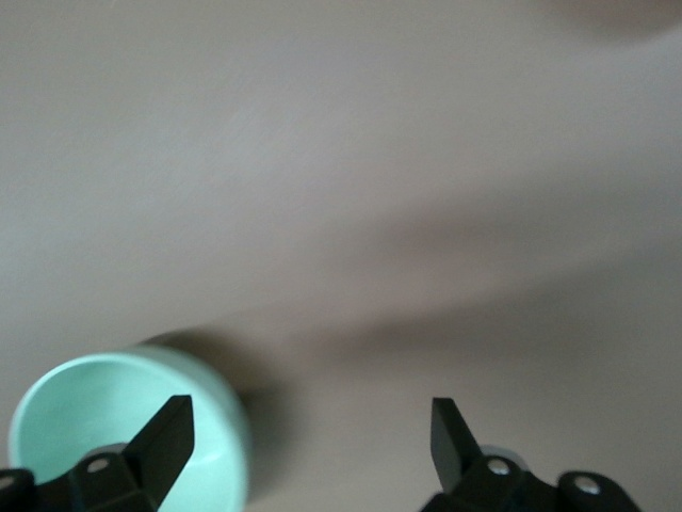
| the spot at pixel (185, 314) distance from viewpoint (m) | 0.267 |
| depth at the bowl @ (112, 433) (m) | 0.266 |
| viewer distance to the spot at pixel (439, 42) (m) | 0.224 |
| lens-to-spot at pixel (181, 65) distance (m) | 0.239 |
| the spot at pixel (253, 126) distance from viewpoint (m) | 0.242 |
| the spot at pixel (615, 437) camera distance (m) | 0.254 |
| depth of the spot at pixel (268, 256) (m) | 0.255 |
